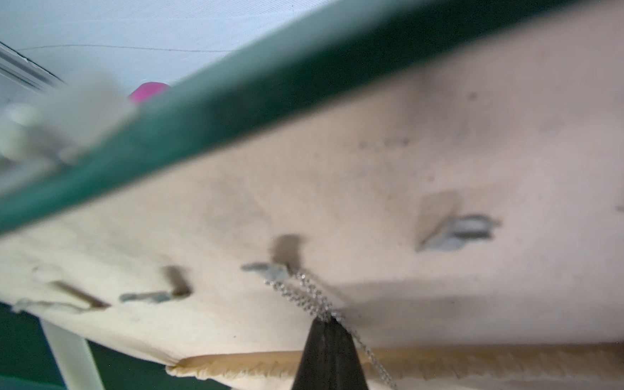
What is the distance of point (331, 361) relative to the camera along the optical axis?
0.235ft

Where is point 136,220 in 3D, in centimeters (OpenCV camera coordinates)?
(-4.7, 0.6, 6.7)

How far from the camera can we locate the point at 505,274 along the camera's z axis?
0.213ft

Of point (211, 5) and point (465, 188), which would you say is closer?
point (465, 188)

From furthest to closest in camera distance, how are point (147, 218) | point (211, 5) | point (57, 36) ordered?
point (57, 36), point (211, 5), point (147, 218)

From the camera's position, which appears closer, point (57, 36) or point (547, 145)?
point (547, 145)

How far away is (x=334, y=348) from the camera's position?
77 millimetres

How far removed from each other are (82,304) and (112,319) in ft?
0.048

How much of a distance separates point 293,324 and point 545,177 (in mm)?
95

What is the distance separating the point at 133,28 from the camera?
1.284ft

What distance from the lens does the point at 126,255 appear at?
7.7cm

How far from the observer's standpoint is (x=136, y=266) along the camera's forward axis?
3.19 inches

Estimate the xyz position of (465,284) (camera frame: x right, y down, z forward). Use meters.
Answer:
(0.047, 0.026, 0.070)

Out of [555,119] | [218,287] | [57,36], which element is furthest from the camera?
[57,36]

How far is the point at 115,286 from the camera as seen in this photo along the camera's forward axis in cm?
9.1

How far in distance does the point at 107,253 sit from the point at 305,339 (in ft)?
0.264

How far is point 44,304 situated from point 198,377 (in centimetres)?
7.8

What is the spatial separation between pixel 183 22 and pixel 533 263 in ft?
1.564

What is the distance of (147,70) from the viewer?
0.461m

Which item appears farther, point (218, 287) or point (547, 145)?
point (218, 287)

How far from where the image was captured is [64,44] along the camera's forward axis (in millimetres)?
433

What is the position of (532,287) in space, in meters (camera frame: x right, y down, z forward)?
(0.065, 0.026, 0.067)

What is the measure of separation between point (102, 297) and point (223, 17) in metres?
0.383
